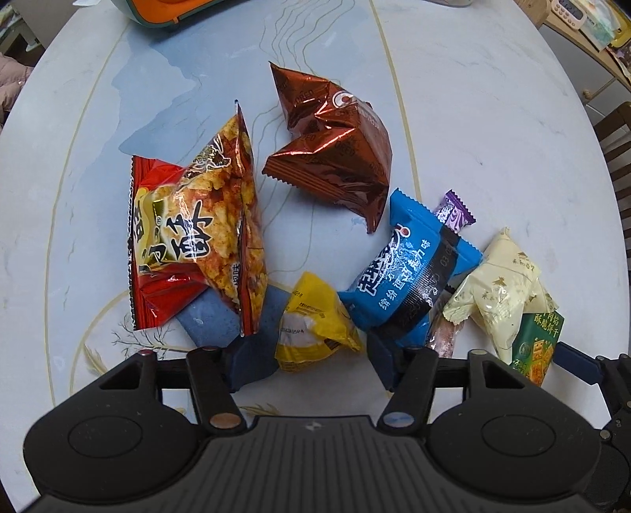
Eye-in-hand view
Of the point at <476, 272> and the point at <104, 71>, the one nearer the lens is the point at <476, 272>.
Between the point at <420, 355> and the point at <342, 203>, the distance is 4.3 in.
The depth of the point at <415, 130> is 8.0 in.
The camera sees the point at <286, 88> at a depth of 5.9 in.
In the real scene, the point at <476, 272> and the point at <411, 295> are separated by 1.8 in, point to point.
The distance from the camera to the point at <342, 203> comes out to 6.9 in.
